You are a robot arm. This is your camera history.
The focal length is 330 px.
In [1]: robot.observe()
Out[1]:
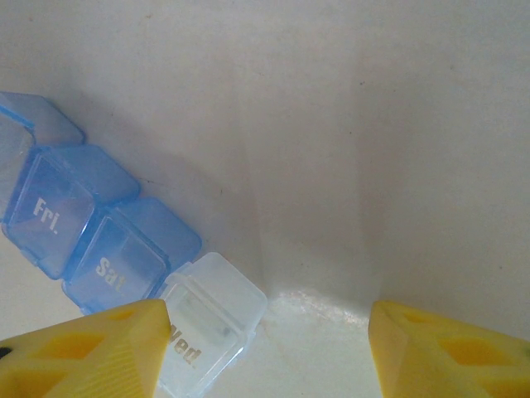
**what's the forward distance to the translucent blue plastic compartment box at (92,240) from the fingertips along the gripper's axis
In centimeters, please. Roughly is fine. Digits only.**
1

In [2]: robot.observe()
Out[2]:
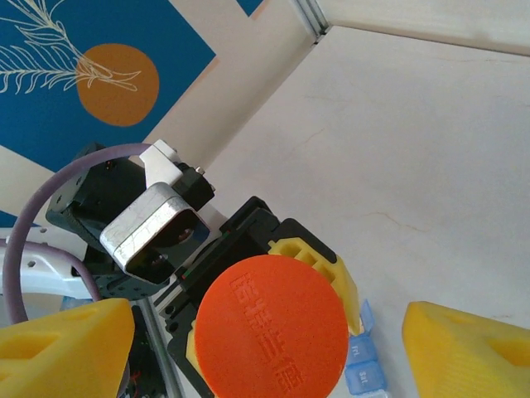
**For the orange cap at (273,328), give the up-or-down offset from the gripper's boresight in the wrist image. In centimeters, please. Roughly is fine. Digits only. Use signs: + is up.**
-1

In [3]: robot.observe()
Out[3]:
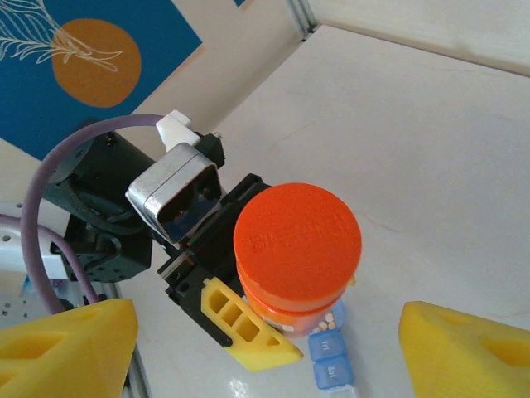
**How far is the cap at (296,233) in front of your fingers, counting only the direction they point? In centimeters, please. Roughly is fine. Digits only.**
3

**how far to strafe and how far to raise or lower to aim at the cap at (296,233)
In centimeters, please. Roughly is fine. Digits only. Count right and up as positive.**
1, 1

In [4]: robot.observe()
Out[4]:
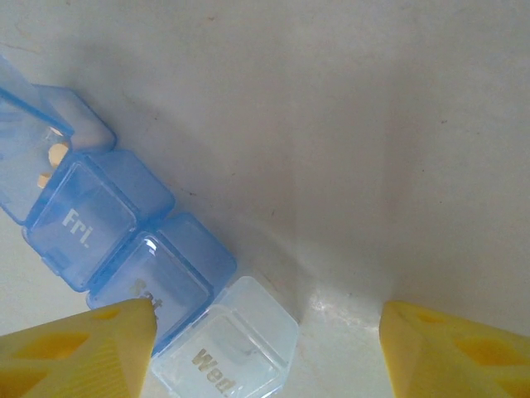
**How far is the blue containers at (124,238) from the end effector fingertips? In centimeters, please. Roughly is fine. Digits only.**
5

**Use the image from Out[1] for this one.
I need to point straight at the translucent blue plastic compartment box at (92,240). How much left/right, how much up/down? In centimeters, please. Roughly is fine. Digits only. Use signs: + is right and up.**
-5, 2

